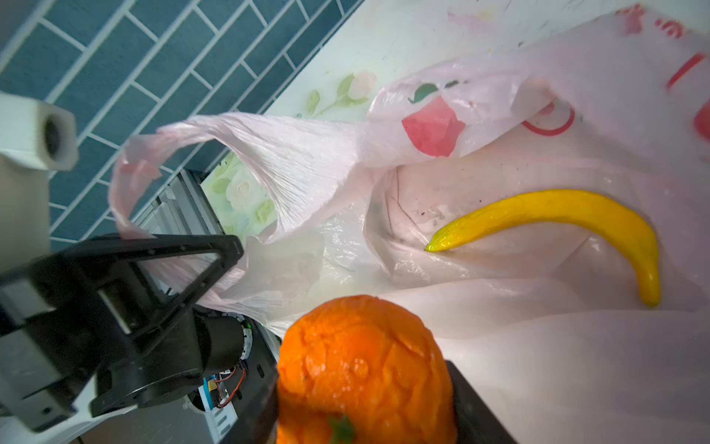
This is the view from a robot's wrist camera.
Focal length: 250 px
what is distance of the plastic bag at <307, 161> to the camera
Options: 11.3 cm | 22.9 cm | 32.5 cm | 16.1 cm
16.1 cm
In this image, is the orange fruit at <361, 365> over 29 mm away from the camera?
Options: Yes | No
Yes
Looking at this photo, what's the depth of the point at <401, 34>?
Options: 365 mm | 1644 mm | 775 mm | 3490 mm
365 mm
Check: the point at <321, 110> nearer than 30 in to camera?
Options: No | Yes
Yes
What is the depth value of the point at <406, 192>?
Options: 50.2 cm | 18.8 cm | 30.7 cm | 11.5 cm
30.7 cm
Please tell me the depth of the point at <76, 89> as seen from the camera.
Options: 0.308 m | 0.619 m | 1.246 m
0.308 m
